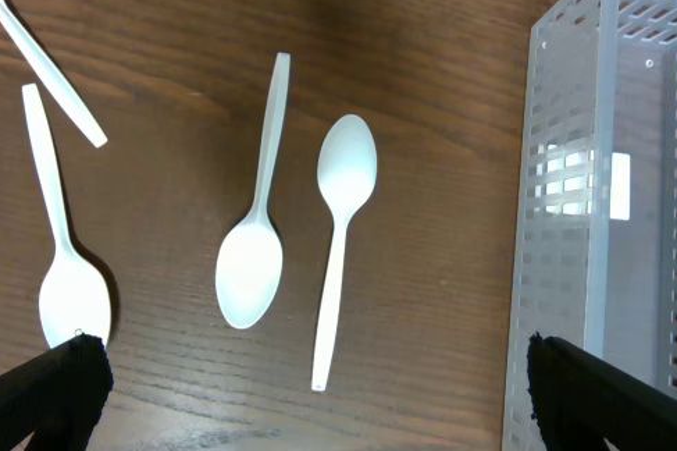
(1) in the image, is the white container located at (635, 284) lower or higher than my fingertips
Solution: In the image, the white container located at (635, 284) appears higher than the fingertips.
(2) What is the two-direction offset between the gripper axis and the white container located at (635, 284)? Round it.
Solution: The alignment correction needed for the white container located at (635, 284) in the gripper's frame is 22 cm to the right and 11 cm down.
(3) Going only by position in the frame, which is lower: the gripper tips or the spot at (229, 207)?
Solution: In the frame, the gripper tips appear lower than the spot at (229, 207).
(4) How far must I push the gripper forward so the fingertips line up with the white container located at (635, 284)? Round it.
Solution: 18 cm more.
